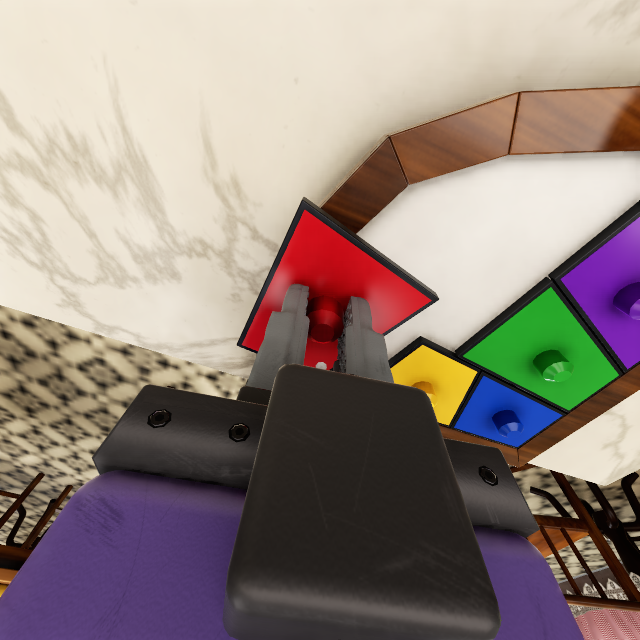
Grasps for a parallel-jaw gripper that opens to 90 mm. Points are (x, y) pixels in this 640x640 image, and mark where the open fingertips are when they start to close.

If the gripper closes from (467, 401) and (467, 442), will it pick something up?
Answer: No

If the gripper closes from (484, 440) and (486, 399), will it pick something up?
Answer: No

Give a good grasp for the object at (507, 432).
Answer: [[472, 427], [541, 410]]

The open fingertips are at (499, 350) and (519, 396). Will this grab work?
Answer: No

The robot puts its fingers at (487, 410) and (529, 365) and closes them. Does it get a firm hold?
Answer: No

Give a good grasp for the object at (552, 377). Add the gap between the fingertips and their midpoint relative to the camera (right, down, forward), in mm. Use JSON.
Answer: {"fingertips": [[517, 354], [582, 368]], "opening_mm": 58, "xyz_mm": [186, 34, 230]}

